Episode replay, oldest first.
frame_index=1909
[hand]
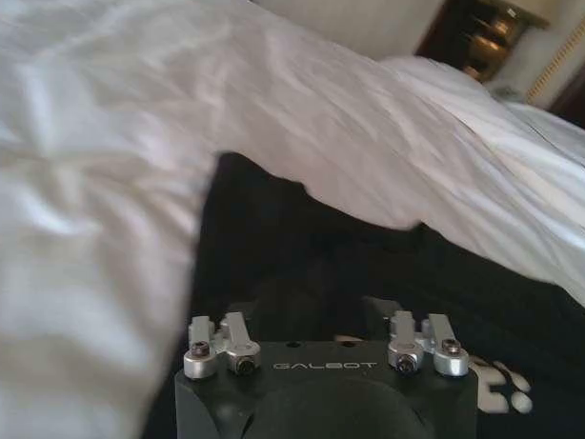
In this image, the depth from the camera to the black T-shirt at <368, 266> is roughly 365 mm.
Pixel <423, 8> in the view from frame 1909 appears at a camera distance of 3204 mm.
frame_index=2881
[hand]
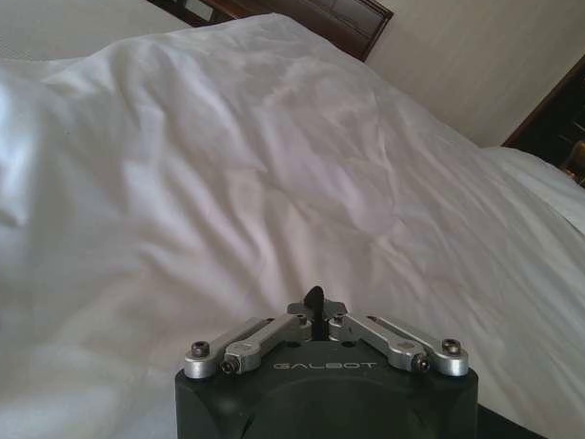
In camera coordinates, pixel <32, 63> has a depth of 385 mm.
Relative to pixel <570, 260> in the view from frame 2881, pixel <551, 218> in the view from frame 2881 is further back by 204 mm.
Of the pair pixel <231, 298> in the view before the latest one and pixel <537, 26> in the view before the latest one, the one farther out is pixel <537, 26> in the view before the latest one.
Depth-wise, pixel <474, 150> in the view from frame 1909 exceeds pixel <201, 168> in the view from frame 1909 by 453 mm.
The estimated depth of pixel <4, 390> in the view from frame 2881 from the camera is 140 mm.
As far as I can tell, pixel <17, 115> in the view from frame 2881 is 235 mm from the camera.
